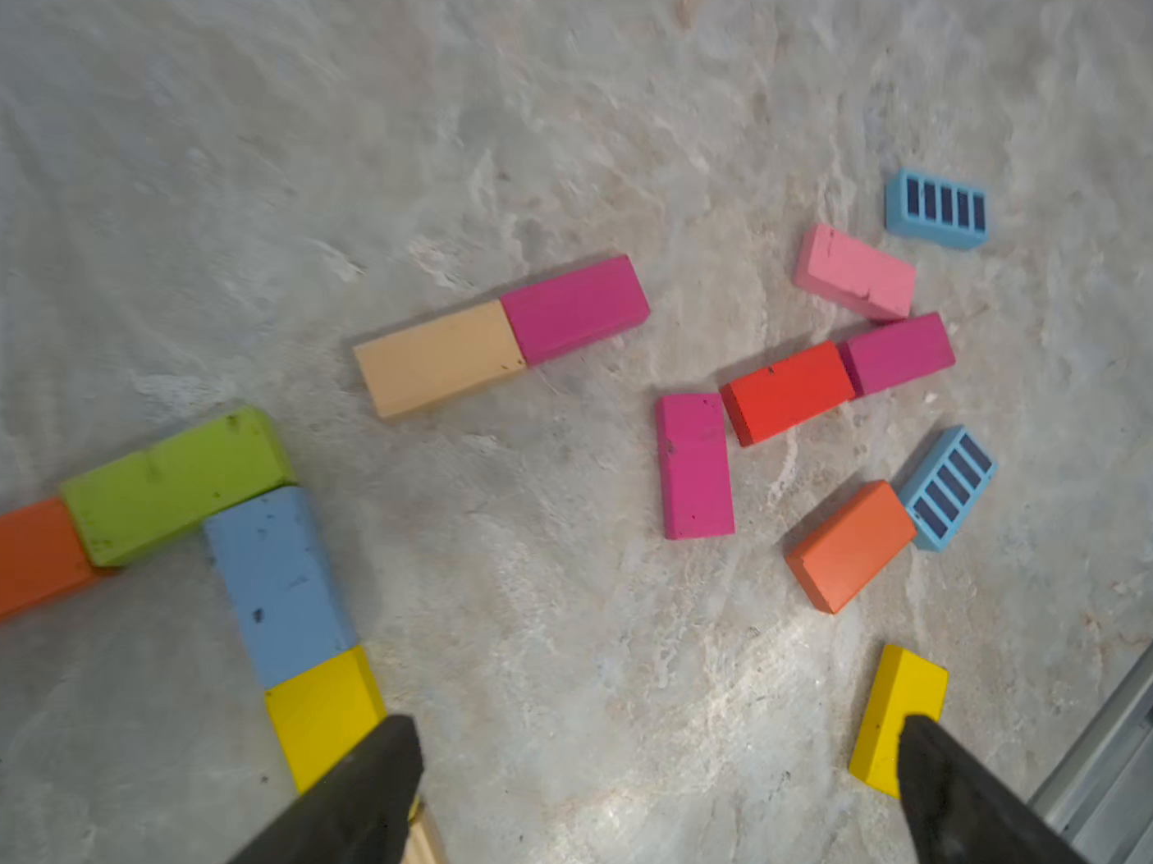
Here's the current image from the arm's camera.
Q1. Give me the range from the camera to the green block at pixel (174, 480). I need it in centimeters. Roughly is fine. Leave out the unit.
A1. 19

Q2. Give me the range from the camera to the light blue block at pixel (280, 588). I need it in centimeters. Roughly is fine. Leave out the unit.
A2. 20

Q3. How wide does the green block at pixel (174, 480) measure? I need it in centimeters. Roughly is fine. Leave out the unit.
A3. 3

